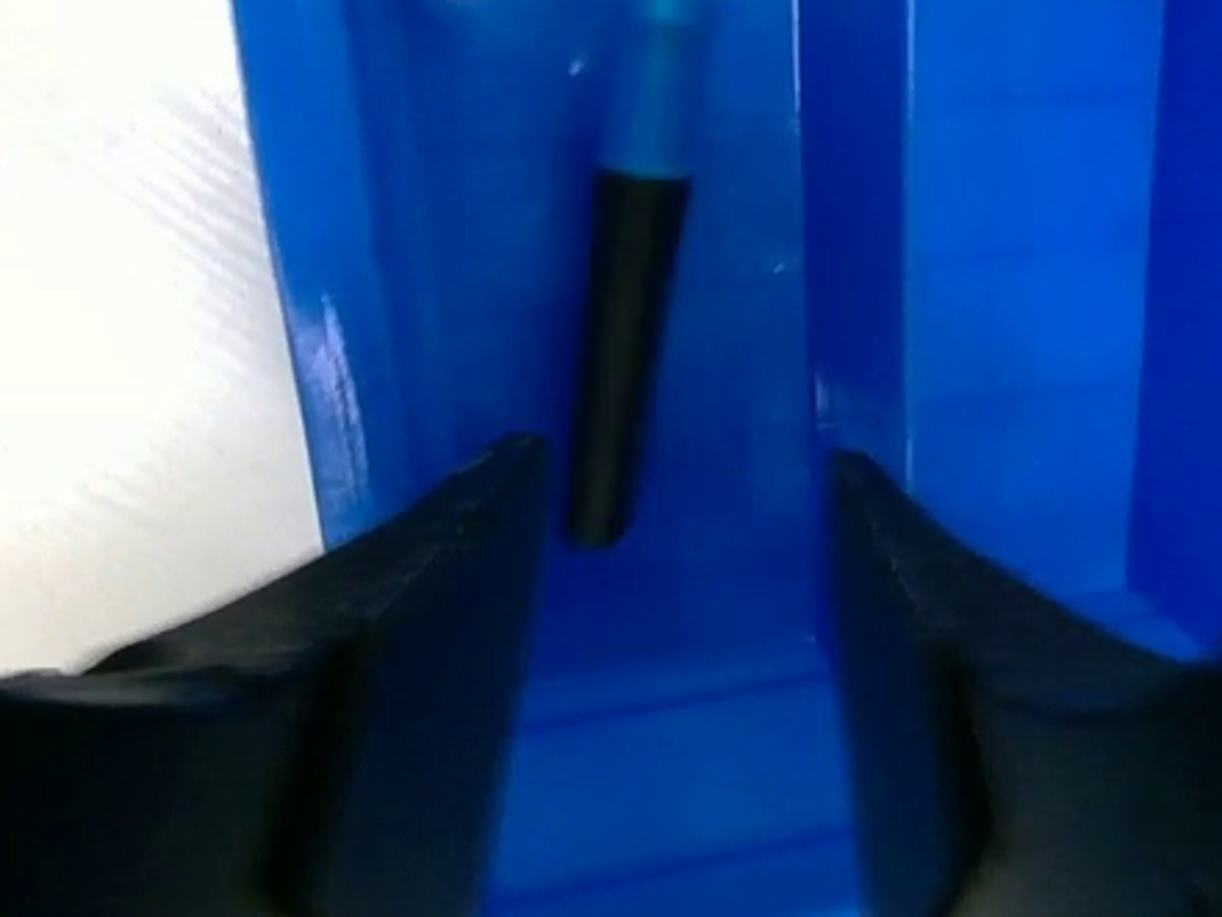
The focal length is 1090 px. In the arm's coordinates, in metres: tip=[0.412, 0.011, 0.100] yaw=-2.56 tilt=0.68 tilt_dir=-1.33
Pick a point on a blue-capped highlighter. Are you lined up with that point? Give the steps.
Blue-capped highlighter: pixel (622, 322)
Spot straight below the gripper: (606, 355)
Offset right in the image ≈ 0.003 m
Offset up in the image ≈ 0.006 m
Image right, in the arm's axes = (cos(yaw), sin(yaw)) = (cos(-2.56), sin(-2.56)) = (-0.836, -0.549)
Image up, in the arm's axes = (-sin(yaw), cos(yaw)) = (0.549, -0.836)
Move = offset right × image right + offset up × image up = 0.003 × (-0.836, -0.549) + 0.006 × (0.549, -0.836) = (0.001, -0.007) m
Target = tip + move = (0.412, 0.011) + (0.001, -0.007) = (0.413, 0.004) m
Length of the move = √(0.001² + (-0.007)²) = 0.007 m
Lined up (within 0.02 m)? 0.007 < 0.02, so yes
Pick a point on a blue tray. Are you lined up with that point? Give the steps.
Blue tray: pixel (281, 87)
Spot straight below the gripper: (606, 355)
Offset right in the image ≈ -0.047 m
Offset up in the image ≈ 0.050 m
Image right, in the arm's axes = (cos(yaw), sin(yaw)) = (cos(-2.56), sin(-2.56)) = (-0.836, -0.549)
Image up, in the arm's axes = (-sin(yaw), cos(yaw)) = (0.549, -0.836)
Move = offset right × image right + offset up × image up = -0.047 × (-0.836, -0.549) + 0.050 × (0.549, -0.836) = (0.067, -0.016) m
Target = tip + move = (0.412, 0.011) + (0.067, -0.016) = (0.479, -0.005) m
Length of the move = √(0.067² + (-0.016)²) = 0.069 m
Lined up (within 0.02 m)? 0.069 ≥ 0.02, so no
